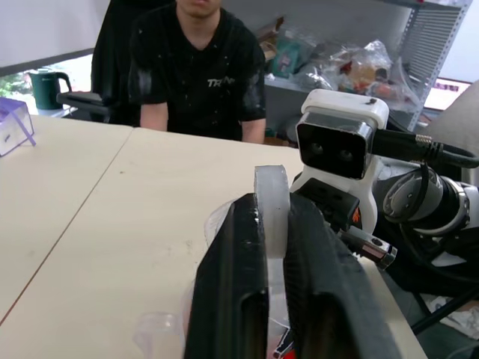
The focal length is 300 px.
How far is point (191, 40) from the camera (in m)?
0.831
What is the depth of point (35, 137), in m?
0.492
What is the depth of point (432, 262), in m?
0.315
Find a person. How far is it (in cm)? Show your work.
Location: (198, 67)
Opposite edges: (129, 71), (263, 71)
Size in the image = 263 - 129 = 134 px
Real size ≈ 39.4 cm
Distance = focal length × real size / size in the image = 300 × 39.4 / 134 = 88.2 cm
